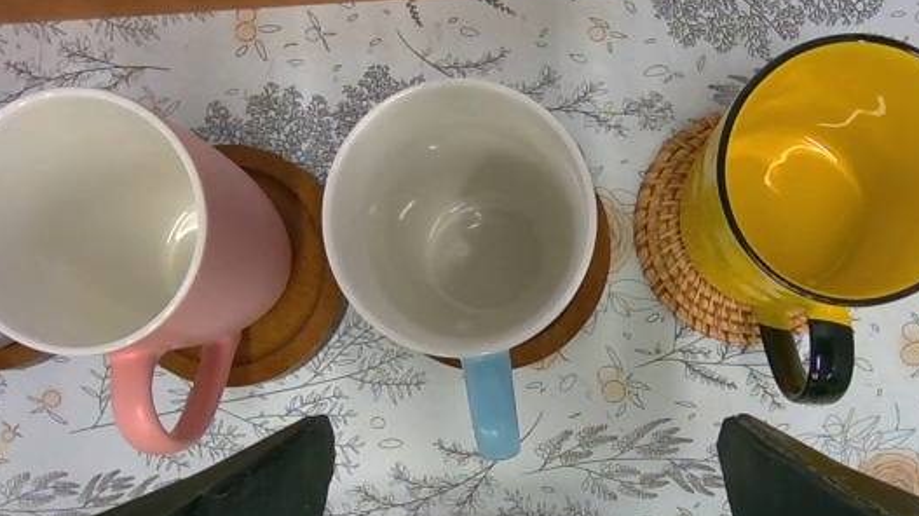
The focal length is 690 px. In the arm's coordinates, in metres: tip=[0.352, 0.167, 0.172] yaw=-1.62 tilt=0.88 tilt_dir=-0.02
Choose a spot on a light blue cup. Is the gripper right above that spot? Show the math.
Light blue cup: at (459, 213)
Going straight down, the gripper lands at: (542, 391)
Error right in the picture ≈ -0.036 m
Error up in the picture ≈ 0.079 m
Picture right, in the arm's axes = (cos(yaw), sin(yaw)) = (cos(-1.62), sin(-1.62)) = (-0.049, -0.999)
Picture up, in the arm's axes = (-sin(yaw), cos(yaw)) = (0.999, -0.049)
Move = error right × picture right + error up × picture up = -0.036 × (-0.049, -0.999) + 0.079 × (0.999, -0.049) = (0.081, 0.032) m
New position = tip + move = (0.352, 0.167) + (0.081, 0.032) = (0.433, 0.199) m
Length of the move = √(0.081² + 0.032²) = 0.087 m
Lined up (within 0.02 m)? 0.087 ≥ 0.02, so no
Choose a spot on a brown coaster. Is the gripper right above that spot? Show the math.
Brown coaster: at (292, 332)
Going straight down, the gripper lands at: (542, 391)
Error right in the picture ≈ -0.111 m
Error up in the picture ≈ 0.028 m
Picture right, in the arm's axes = (cos(yaw), sin(yaw)) = (cos(-1.62), sin(-1.62)) = (-0.049, -0.999)
Picture up, in the arm's axes = (-sin(yaw), cos(yaw)) = (0.999, -0.049)
Move = error right × picture right + error up × picture up = -0.111 × (-0.049, -0.999) + 0.028 × (0.999, -0.049) = (0.033, 0.110) m
New position = tip + move = (0.352, 0.167) + (0.033, 0.110) = (0.385, 0.277) m
Length of the move = √(0.033² + 0.110²) = 0.115 m
Lined up (within 0.02 m)? 0.115 ≥ 0.02, so no
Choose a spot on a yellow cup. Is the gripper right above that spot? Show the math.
Yellow cup: at (834, 196)
Going straight down, the gripper lands at: (542, 391)
Error right in the picture ≈ 0.127 m
Error up in the picture ≈ 0.086 m
Picture right, in the arm's axes = (cos(yaw), sin(yaw)) = (cos(-1.62), sin(-1.62)) = (-0.049, -0.999)
Picture up, in the arm's axes = (-sin(yaw), cos(yaw)) = (0.999, -0.049)
Move = error right × picture right + error up × picture up = 0.127 × (-0.049, -0.999) + 0.086 × (0.999, -0.049) = (0.080, -0.131) m
New position = tip + move = (0.352, 0.167) + (0.080, -0.131) = (0.432, 0.036) m
Length of the move = √(0.080² + (-0.131)²) = 0.153 m
Lined up (within 0.02 m)? 0.153 ≥ 0.02, so no
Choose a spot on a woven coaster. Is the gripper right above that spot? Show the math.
Woven coaster: at (715, 314)
Going straight down, the gripper lands at: (542, 391)
Error right in the picture ≈ 0.078 m
Error up in the picture ≈ 0.036 m
Picture right, in the arm's axes = (cos(yaw), sin(yaw)) = (cos(-1.62), sin(-1.62)) = (-0.049, -0.999)
Picture up, in the arm's axes = (-sin(yaw), cos(yaw)) = (0.999, -0.049)
Move = error right × picture right + error up × picture up = 0.078 × (-0.049, -0.999) + 0.036 × (0.999, -0.049) = (0.032, -0.080) m
New position = tip + move = (0.352, 0.167) + (0.032, -0.080) = (0.384, 0.087) m
Length of the move = √(0.032² + (-0.080)²) = 0.086 m
Lined up (within 0.02 m)? 0.086 ≥ 0.02, so no
